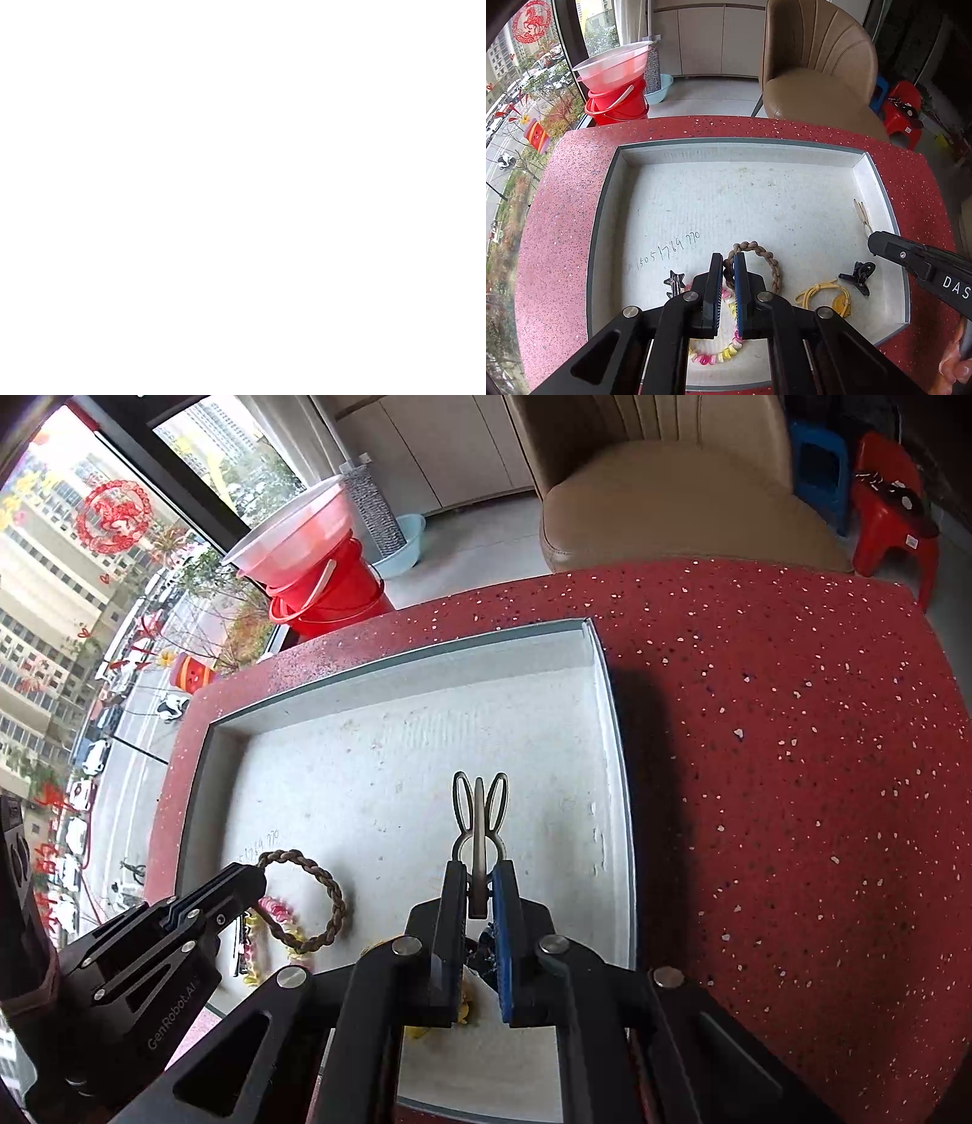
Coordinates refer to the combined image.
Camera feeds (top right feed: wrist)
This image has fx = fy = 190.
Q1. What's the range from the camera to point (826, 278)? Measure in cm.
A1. around 15.0 centimetres

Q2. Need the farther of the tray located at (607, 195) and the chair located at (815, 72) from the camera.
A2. the chair

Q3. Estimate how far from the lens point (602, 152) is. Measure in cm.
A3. around 21.4 centimetres

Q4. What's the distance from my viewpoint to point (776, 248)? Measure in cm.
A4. around 16.3 centimetres

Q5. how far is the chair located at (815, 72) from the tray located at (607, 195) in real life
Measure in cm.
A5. around 87.6 centimetres

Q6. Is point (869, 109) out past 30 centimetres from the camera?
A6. yes

